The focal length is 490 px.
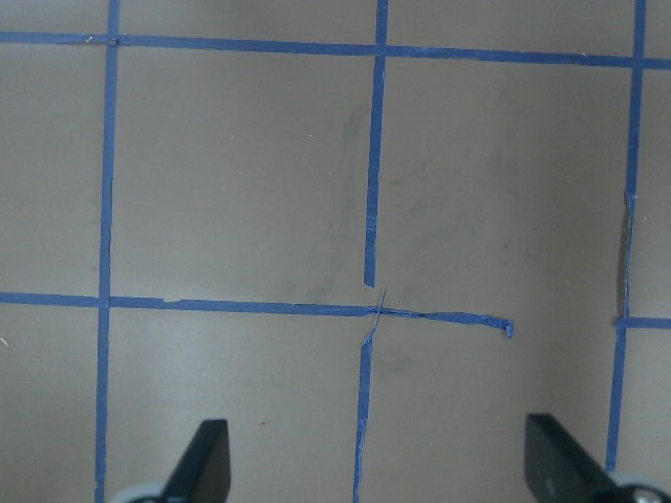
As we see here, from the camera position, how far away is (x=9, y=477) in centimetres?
45.6

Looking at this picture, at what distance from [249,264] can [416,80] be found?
8.93 inches

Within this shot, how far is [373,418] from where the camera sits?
1.494 feet

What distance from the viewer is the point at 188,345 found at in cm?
45.1

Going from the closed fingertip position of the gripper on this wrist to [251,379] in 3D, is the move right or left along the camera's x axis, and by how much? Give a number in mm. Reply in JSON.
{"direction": "left", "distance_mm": 92}

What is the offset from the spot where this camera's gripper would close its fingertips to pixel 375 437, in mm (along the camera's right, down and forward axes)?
(24, 115, 296)

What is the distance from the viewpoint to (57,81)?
1.441ft

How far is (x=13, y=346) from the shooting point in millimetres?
451

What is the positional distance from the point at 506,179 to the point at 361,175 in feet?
0.44

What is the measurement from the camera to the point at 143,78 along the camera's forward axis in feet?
1.44

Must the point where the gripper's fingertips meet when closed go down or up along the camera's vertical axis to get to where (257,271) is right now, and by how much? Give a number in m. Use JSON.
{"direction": "up", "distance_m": 0.041}

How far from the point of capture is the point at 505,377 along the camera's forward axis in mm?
454

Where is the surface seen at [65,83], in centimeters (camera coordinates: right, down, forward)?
(-24.6, -15.4, 43.9)

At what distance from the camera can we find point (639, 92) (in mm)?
441

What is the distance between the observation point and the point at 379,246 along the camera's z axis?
0.45 metres

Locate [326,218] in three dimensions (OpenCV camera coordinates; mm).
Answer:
(-9, -32, 446)

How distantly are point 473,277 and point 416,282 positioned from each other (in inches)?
2.06

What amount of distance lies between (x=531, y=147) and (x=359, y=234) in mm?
175

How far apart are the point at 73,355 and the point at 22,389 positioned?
5.9cm

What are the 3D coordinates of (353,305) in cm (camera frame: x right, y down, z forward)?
(1.6, 4.8, 45.0)

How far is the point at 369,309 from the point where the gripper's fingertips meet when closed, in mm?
290

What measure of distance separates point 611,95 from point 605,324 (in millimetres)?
210
